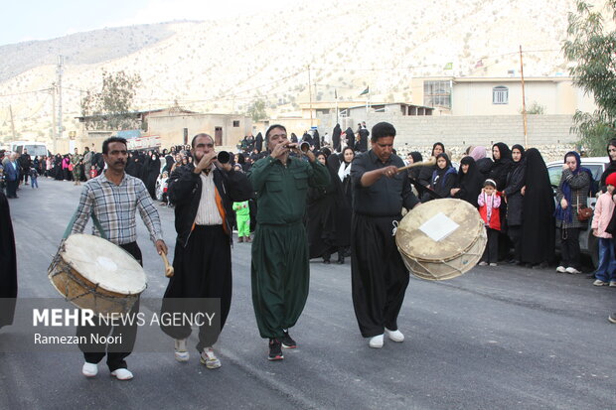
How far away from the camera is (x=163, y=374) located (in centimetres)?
590

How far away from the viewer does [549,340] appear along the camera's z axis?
6.87 metres

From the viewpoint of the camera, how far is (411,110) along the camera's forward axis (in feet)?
154

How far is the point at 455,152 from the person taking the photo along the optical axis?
107ft

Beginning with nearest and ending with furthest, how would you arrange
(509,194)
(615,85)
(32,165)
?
(509,194) → (615,85) → (32,165)

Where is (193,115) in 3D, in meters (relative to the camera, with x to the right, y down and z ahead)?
(-9.14, -7.12, 57.84)

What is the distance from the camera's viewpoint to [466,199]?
1212 centimetres

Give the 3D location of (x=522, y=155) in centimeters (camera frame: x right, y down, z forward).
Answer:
(349, -81, 1184)

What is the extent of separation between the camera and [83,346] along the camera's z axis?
225 inches

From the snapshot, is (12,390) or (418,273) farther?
(418,273)

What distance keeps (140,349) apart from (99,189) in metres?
1.63

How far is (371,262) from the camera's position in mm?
6746

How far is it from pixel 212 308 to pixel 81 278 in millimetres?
1362

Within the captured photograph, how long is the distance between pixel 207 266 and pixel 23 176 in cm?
3255

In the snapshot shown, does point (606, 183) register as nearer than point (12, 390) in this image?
No

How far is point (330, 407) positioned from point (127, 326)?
71.1 inches

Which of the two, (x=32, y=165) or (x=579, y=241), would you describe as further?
(x=32, y=165)

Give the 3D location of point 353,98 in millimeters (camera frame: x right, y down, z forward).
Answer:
(4820, -11335, 77438)

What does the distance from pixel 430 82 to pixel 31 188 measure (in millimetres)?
29542

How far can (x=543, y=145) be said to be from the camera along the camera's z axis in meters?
33.1

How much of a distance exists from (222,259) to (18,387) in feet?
6.10

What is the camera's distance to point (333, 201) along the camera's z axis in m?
12.3

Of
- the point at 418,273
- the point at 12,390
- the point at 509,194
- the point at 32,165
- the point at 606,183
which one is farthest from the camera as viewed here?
the point at 32,165
